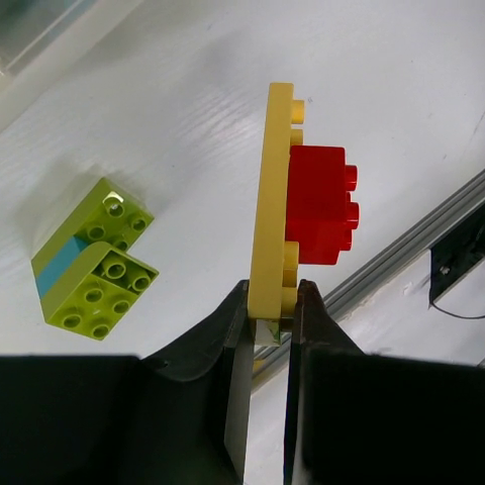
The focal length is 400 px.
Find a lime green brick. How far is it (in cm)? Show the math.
Pixel: (105, 280)
Opposite edges: (64, 328), (127, 254)
Size in pixels = √((127 − 64)² + (328 − 254)²) = 97 px
Real size ≈ 4.5 cm
Distance from the camera = focal length × real size / size in pixels = 400 × 4.5 / 97 = 18.6 cm
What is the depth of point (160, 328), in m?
0.300
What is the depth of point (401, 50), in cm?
30.0
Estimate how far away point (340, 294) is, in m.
0.412
